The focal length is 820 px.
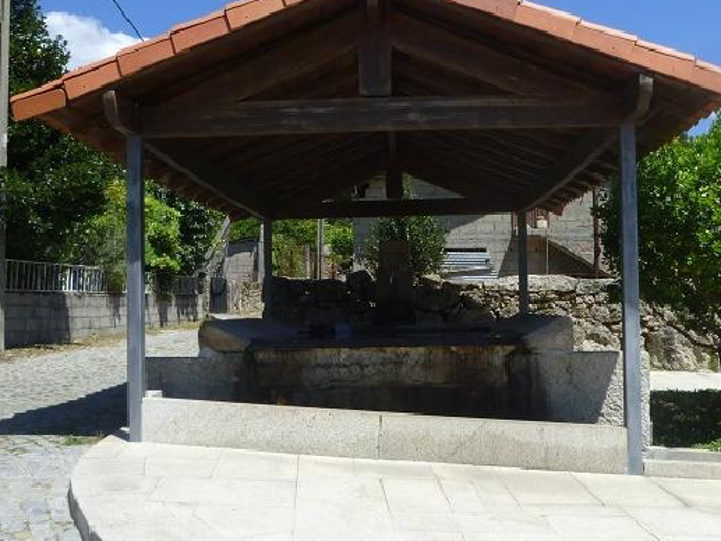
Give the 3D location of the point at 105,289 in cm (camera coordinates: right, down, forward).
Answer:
(-617, 46, 1998)

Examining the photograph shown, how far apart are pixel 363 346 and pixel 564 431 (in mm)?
2553

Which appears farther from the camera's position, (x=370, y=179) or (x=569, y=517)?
(x=370, y=179)

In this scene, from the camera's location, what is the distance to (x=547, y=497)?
5.19m

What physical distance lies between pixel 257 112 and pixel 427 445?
286 centimetres

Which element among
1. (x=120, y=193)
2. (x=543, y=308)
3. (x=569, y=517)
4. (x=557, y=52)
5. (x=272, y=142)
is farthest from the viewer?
(x=120, y=193)

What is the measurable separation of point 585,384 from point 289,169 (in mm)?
4846

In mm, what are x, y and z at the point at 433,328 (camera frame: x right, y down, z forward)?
(923, 736, 10336)

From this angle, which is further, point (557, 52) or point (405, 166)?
point (405, 166)

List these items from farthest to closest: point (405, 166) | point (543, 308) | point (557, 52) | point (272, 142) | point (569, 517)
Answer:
point (543, 308) > point (405, 166) > point (272, 142) > point (557, 52) > point (569, 517)

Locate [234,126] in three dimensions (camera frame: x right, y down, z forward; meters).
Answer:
(-0.97, -1.12, 6.39)

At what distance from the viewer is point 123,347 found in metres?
17.1

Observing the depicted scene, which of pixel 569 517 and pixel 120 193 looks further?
pixel 120 193

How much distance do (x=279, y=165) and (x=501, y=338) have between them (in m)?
3.36

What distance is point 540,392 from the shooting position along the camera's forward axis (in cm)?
716

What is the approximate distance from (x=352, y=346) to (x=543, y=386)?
6.24ft

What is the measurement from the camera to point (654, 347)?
47.3ft

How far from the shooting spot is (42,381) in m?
11.4

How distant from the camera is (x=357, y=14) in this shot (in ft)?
20.2

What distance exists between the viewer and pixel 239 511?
469 cm

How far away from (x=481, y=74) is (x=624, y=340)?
7.45 ft

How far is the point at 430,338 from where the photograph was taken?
8732 millimetres

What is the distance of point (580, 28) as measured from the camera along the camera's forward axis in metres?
5.50
